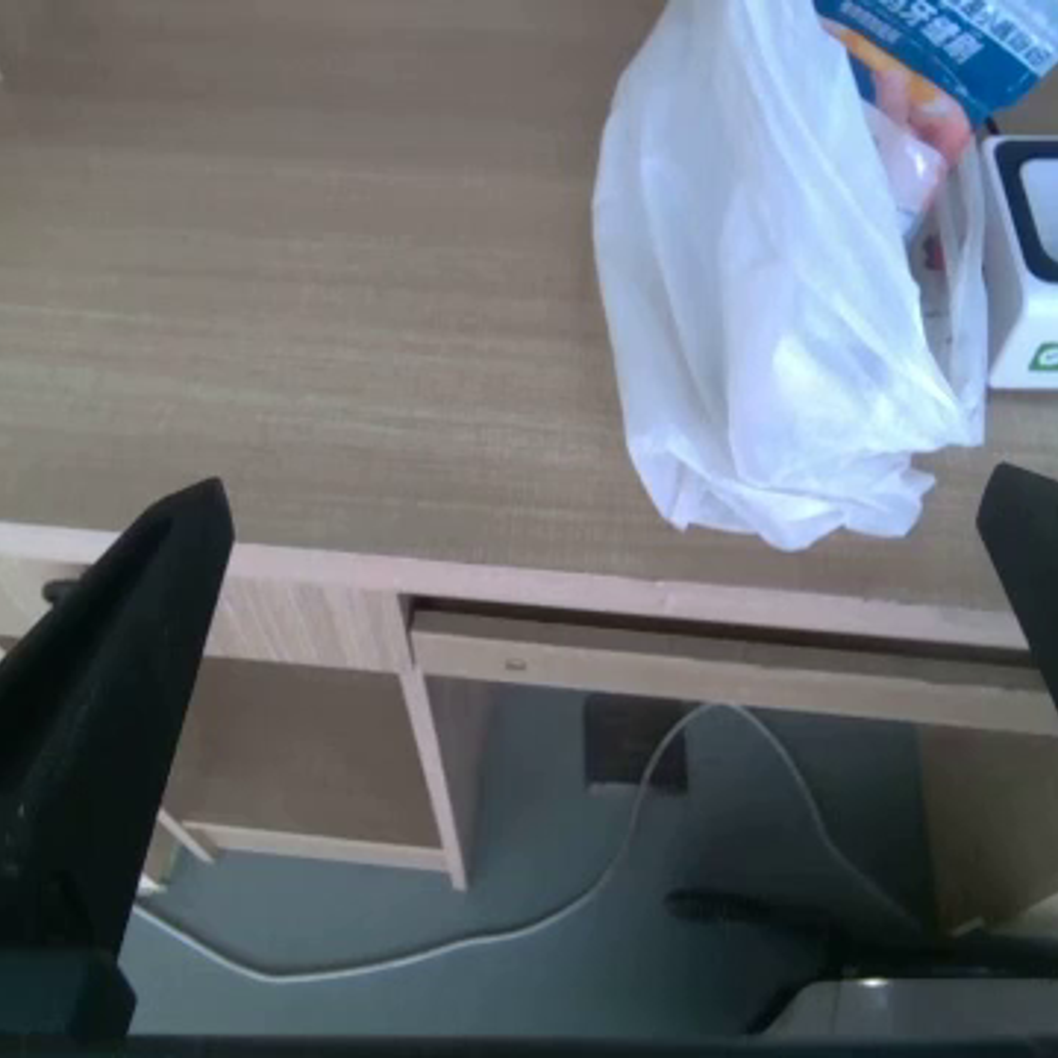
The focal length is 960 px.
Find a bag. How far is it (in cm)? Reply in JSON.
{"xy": [777, 298], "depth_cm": 33.3}
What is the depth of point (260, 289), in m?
0.48
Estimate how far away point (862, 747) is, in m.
1.06
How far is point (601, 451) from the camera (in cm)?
42.4
